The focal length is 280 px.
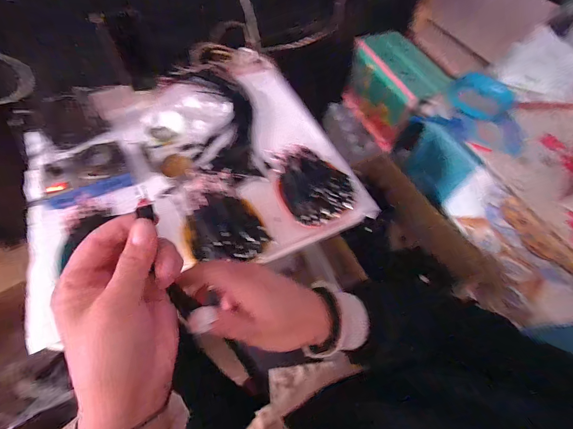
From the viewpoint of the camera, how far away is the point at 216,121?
63.2 centimetres

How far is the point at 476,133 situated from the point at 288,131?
1.421 ft

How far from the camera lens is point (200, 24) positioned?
68.6cm

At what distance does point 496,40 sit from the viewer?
27.20 inches

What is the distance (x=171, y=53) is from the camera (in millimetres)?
703

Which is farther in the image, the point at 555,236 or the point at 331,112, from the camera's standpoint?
the point at 331,112

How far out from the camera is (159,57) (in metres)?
0.70

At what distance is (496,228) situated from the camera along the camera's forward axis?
62.0cm

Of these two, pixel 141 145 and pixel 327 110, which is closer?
pixel 141 145

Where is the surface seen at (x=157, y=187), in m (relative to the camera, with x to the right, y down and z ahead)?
(-0.261, -0.057, 0.563)

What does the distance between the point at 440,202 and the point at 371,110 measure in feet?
1.39

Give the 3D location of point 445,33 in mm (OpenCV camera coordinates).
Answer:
(461, -529, 791)

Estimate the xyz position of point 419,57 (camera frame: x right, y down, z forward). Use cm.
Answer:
(41.5, -49.3, 85.4)

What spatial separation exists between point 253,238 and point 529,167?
59.7 cm

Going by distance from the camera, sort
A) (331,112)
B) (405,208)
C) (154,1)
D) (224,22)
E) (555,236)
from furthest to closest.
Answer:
(331,112)
(405,208)
(224,22)
(154,1)
(555,236)

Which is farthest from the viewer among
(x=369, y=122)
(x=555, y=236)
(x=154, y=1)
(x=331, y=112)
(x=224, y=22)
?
(x=331, y=112)

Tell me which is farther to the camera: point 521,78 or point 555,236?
point 521,78

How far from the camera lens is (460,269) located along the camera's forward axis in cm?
75.3

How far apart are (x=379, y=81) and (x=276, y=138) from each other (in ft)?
1.60

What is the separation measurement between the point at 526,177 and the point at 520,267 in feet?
0.64

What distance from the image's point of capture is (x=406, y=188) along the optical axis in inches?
32.44

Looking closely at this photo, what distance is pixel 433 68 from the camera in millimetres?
841

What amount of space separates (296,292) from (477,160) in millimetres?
555
